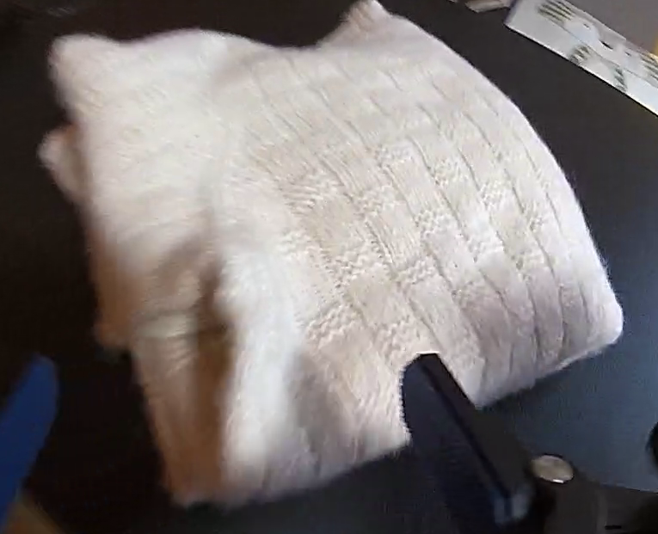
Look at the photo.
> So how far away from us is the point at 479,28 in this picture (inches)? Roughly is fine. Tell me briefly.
From the lens, the point at 479,28 is about 20 inches away.
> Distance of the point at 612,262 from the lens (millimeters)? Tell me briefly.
The camera is separated from the point at 612,262 by 335 millimeters.
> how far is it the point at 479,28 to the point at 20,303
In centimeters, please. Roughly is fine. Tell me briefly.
The point at 479,28 and the point at 20,303 sit about 50 centimeters from each other.
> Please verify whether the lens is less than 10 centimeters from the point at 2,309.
No.
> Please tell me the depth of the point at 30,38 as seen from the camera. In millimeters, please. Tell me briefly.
The camera is separated from the point at 30,38 by 381 millimeters.
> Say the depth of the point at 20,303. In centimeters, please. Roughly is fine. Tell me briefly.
Seen from the camera, the point at 20,303 lies at a depth of 24 centimeters.
